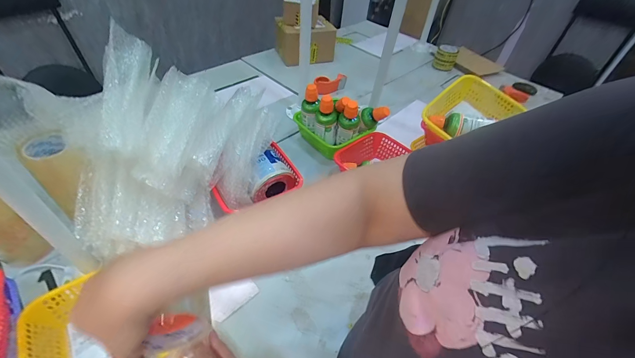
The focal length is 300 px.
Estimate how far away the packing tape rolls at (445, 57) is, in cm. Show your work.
Edges: (448, 44), (441, 70)
Physical size ~ 14.5 cm
Size in pixels = sqrt((448 - 441)**2 + (70 - 44)**2) = 27 px
Distance = focal length * physical size / size in pixels = 300 * 14.5 / 27 = 161.1 cm
